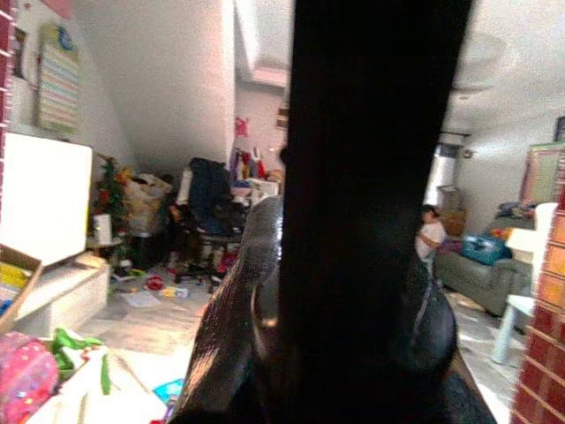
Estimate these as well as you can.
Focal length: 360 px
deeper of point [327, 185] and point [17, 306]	point [17, 306]
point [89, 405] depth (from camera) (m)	1.048
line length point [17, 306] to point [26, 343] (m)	0.132
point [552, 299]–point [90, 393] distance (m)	1.161
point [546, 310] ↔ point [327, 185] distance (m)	0.700
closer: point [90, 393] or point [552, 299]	point [552, 299]
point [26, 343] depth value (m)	0.851
